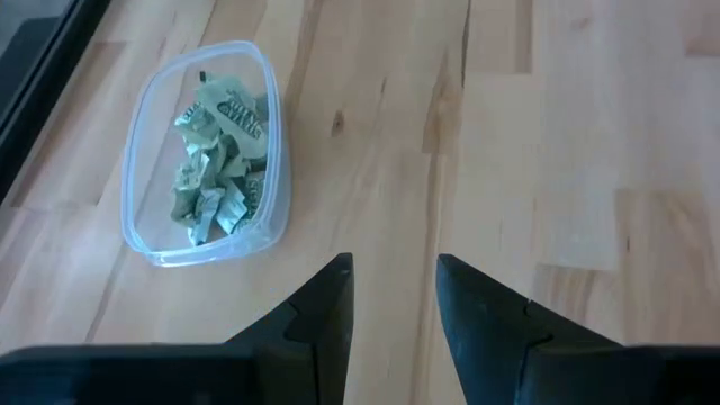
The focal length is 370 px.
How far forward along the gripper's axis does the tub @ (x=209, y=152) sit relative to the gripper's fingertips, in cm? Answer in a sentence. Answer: In the pointing direction, the distance still to close between the jaws and the tub @ (x=209, y=152) is 11.7 cm.
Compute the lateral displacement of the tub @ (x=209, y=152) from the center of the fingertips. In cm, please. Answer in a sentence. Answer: Taken left-right from the claw, the tub @ (x=209, y=152) is located 10.2 cm left.
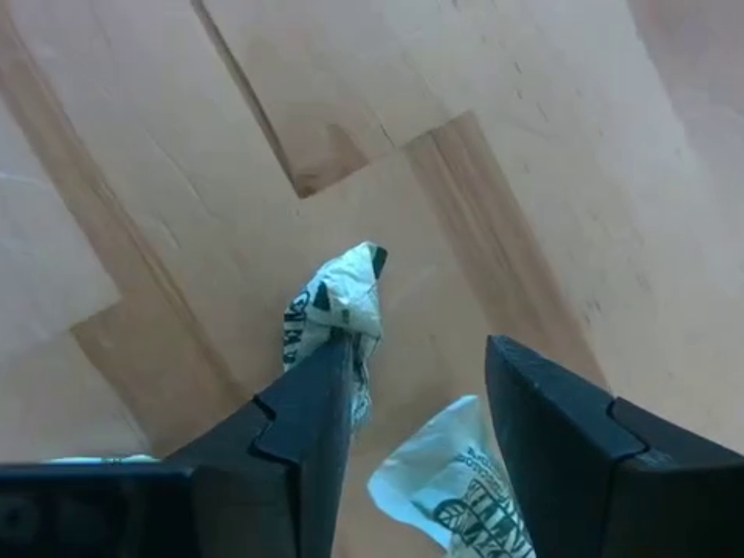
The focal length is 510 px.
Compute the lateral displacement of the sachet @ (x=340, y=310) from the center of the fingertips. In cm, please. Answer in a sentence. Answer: Taken left-right from the claw, the sachet @ (x=340, y=310) is located 1.9 cm left.
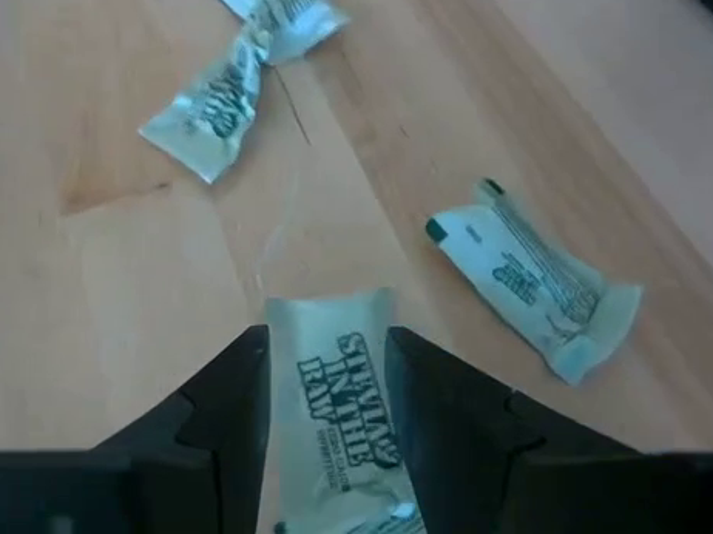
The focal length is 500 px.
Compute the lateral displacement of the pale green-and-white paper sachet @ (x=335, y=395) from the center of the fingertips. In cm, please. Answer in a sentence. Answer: Taken left-right from the claw, the pale green-and-white paper sachet @ (x=335, y=395) is located 0.3 cm right.
